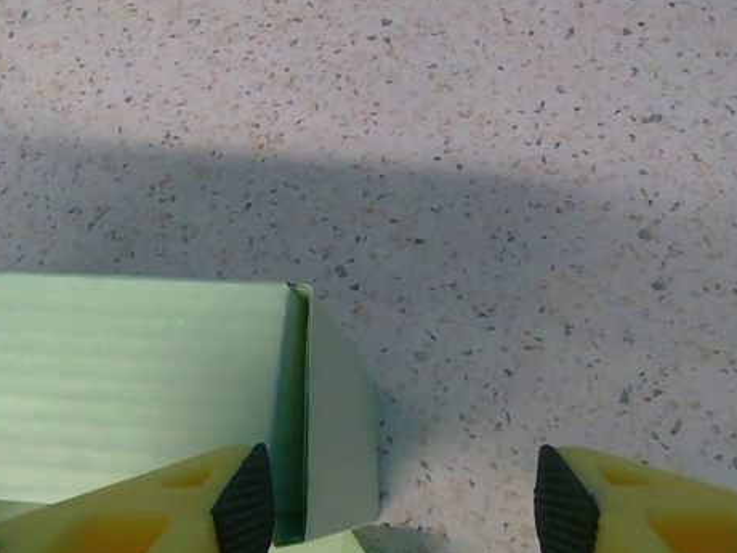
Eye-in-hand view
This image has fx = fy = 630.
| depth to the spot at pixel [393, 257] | 21.3cm |
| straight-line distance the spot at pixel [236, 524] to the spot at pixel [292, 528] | 2.5cm |
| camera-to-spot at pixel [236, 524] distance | 7.9cm |
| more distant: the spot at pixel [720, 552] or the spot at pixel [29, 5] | the spot at pixel [29, 5] |
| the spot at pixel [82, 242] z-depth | 23.9cm |
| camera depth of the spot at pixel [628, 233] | 20.1cm |
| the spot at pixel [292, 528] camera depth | 10.2cm |
